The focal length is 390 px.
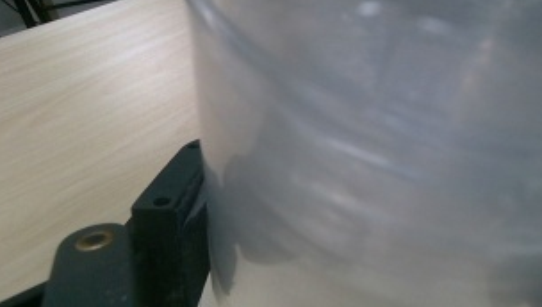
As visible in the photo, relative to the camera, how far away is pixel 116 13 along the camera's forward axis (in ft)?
1.159

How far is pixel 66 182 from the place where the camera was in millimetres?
242

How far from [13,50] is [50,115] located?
3.41 inches

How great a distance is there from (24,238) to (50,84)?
12.4 centimetres

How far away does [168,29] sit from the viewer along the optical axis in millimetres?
340

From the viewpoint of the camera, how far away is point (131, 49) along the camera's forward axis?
32.2 centimetres

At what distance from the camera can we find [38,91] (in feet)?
0.948

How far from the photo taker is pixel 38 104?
0.282 metres

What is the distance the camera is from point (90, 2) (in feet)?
3.788

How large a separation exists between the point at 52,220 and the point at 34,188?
27mm

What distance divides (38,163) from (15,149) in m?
0.021

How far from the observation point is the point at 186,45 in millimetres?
327

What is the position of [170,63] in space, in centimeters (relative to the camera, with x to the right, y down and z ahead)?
(-7.9, -7.2, 31.2)

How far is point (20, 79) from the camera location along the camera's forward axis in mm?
298

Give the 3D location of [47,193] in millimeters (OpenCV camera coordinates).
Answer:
(-129, 23, 237)

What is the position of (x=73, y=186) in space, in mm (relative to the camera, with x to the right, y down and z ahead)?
(-116, 19, 240)
